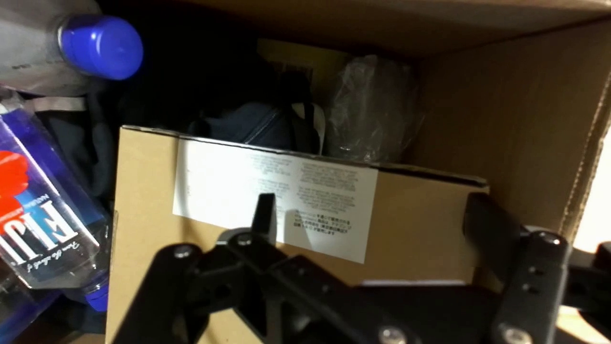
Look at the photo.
(1) What's the depth to the box at column 419, row 215?
(A) 16.7 centimeters
(B) 33.2 centimeters
(C) 23.6 centimeters
Solution: (A)
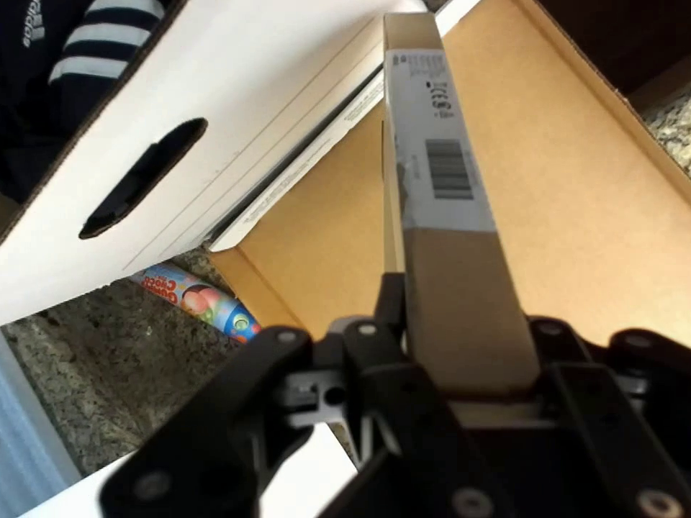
(2) What's the depth to the small box at column 446, row 216?
(A) 22.5 centimeters
(B) 15.8 centimeters
Solution: (B)
